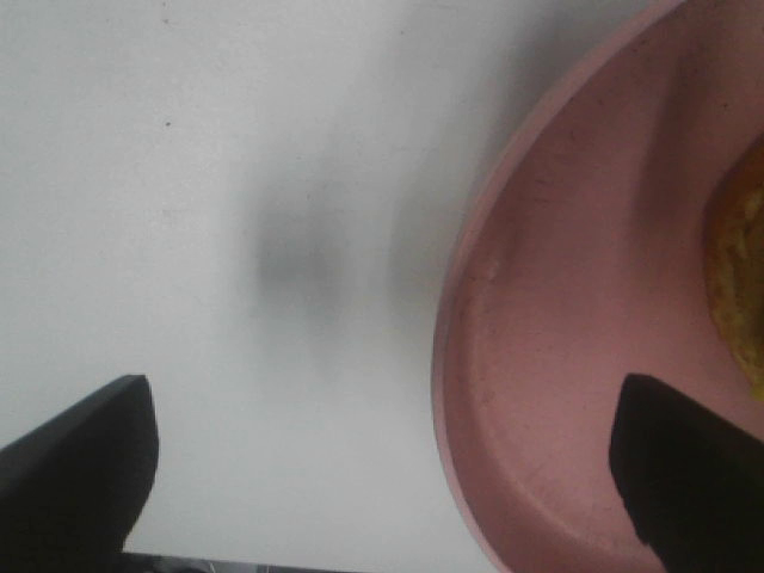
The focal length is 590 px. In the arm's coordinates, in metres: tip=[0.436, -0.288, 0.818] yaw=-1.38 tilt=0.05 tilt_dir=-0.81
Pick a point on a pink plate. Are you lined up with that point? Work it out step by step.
Pink plate: at (562, 357)
Spot straight below the gripper: (370, 309)
Error right in the picture ≈ 0.057 m
Error up in the picture ≈ -0.015 m
Picture right, in the arm's axes = (cos(yaw), sin(yaw)) = (cos(-1.38), sin(-1.38)) = (0.190, -0.982)
Picture up, in the arm's axes = (-sin(yaw), cos(yaw)) = (0.982, 0.190)
Move = error right * picture right + error up * picture up = 0.057 * (0.190, -0.982) + (-0.015) * (0.982, 0.190) = (-0.004, -0.059) m
New position = tip + move = (0.436, -0.288) + (-0.004, -0.059) = (0.432, -0.347) m
Distance to move = sqrt((-0.004)^2 + (-0.059)^2) = 0.059 m
Lined up (within 0.02 m)? 0.059 >= 0.02, so no
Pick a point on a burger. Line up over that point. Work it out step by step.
Burger: at (741, 287)
Spot straight below the gripper: (370, 309)
Error right in the picture ≈ 0.098 m
Error up in the picture ≈ 0.013 m
Picture right, in the arm's axes = (cos(yaw), sin(yaw)) = (cos(-1.38), sin(-1.38)) = (0.190, -0.982)
Picture up, in the arm's axes = (-sin(yaw), cos(yaw)) = (0.982, 0.190)
Move = error right * picture right + error up * picture up = 0.098 * (0.190, -0.982) + 0.013 * (0.982, 0.190) = (0.031, -0.094) m
New position = tip + move = (0.436, -0.288) + (0.031, -0.094) = (0.467, -0.382) m
Distance to move = sqrt(0.031^2 + (-0.094)^2) = 0.099 m
Lined up before moving (within 0.02 m)? 0.099 >= 0.02, so no
